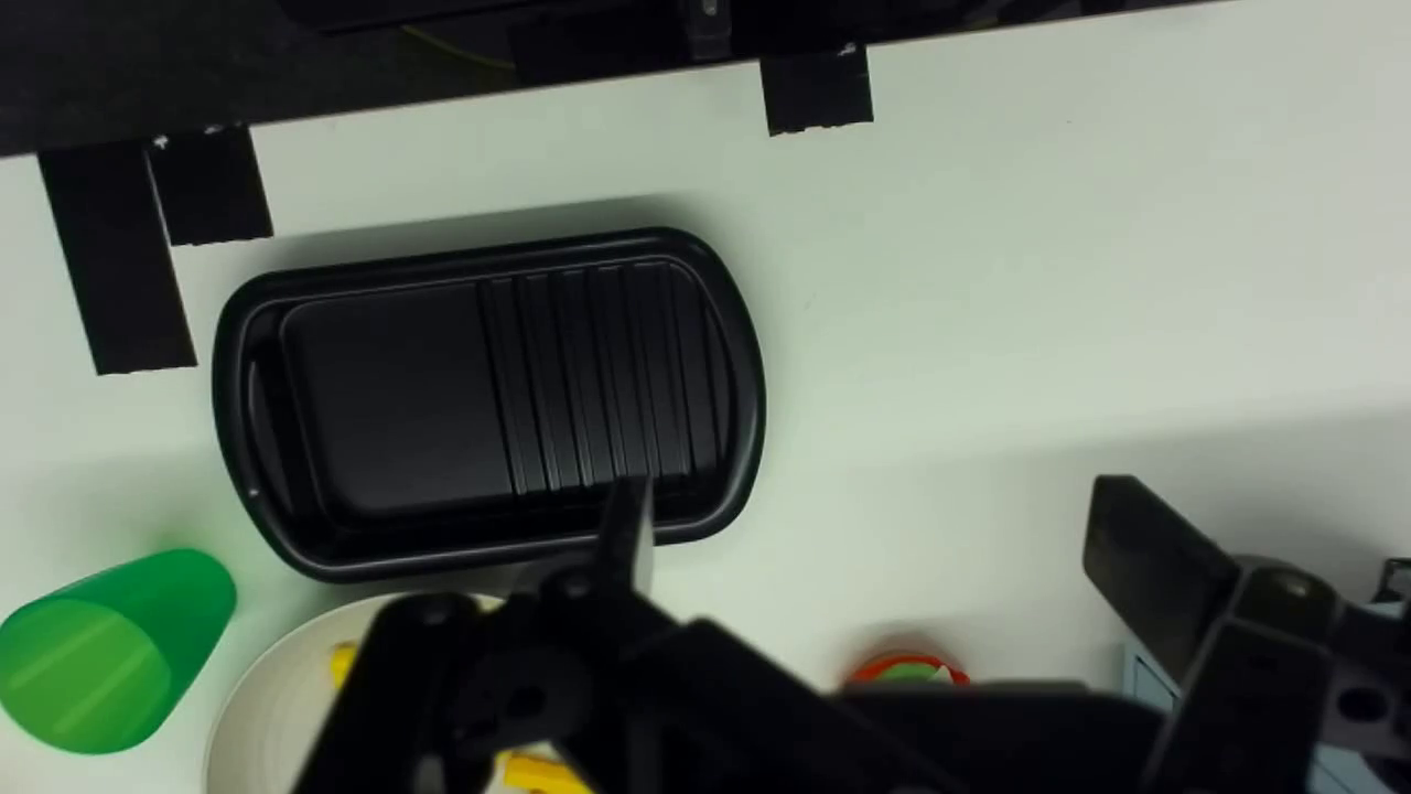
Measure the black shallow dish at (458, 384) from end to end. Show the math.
Actual size ≈ 25.6 cm
Edges: (220, 438), (762, 374)
Size in the image = √((762 - 220)² + (438 - 374)²) = 546 px
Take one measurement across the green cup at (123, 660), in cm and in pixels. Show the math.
Actual size ≈ 7.7 cm
Edges: (88, 577), (153, 730)
Size in the image = √((153 - 88)² + (730 - 577)²) = 166 px
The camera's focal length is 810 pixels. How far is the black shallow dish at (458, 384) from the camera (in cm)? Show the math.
Depth = focal length × actual size / size in the image = 810 × 25.6 / 546 = 38.0 cm
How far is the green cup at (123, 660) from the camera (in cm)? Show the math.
Depth = focal length × actual size / size in the image = 810 × 7.7 / 166 = 37.6 cm
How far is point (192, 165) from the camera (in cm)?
38.1
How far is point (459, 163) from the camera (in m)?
0.38
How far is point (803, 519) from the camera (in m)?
0.43
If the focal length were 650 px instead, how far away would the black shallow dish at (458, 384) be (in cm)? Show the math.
Depth = focal length × actual size / size in the image = 650 × 25.6 / 546 = 30.5 cm
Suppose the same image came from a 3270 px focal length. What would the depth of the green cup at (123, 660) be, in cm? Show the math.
Depth = focal length × actual size / size in the image = 3270 × 7.7 / 166 = 151.7 cm
